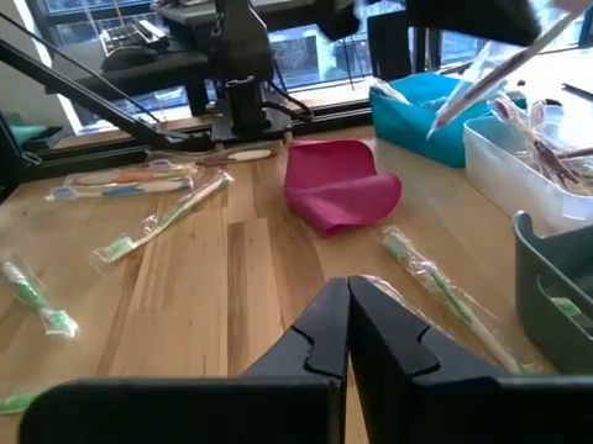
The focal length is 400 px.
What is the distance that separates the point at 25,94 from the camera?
3.148m

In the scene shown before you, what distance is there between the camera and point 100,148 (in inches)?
25.42

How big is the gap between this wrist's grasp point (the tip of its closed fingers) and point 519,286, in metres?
0.215

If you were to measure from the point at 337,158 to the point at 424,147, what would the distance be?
0.124 metres

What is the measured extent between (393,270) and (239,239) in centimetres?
16.3

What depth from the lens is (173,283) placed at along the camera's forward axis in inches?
14.85

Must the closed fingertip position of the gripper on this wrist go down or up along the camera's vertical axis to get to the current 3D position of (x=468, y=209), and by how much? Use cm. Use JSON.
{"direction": "up", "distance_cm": 3.2}

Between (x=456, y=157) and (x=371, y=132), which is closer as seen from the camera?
(x=456, y=157)

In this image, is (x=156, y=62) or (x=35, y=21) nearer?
(x=156, y=62)

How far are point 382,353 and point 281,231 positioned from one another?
0.355 metres

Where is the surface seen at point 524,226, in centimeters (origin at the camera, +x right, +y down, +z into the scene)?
(15.7, 0.3, 26.8)

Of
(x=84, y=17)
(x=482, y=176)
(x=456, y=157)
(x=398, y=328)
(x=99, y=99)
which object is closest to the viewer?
(x=398, y=328)

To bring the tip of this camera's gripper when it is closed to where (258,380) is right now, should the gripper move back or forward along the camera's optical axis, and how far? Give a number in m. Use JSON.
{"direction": "back", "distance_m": 0.074}

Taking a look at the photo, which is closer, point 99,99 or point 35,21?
point 99,99

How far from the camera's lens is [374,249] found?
0.379m

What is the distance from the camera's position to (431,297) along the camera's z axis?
31.9 centimetres

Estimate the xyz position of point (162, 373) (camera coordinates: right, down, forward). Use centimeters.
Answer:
(-9.7, 11.0, 29.4)

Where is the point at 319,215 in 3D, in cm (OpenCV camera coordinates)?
(2.4, -0.7, 40.7)

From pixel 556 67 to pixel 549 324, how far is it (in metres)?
3.943

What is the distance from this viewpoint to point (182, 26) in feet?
3.264

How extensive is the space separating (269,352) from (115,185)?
551 millimetres

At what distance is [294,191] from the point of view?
0.450 meters

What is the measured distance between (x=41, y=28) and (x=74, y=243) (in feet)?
11.460

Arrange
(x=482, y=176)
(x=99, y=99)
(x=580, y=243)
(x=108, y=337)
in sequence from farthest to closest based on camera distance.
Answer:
(x=99, y=99), (x=482, y=176), (x=108, y=337), (x=580, y=243)

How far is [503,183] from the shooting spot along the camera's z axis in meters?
0.389

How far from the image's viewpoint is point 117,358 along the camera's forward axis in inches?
12.20

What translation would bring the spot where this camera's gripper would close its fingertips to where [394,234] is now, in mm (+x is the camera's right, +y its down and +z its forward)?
(79, -6, 273)
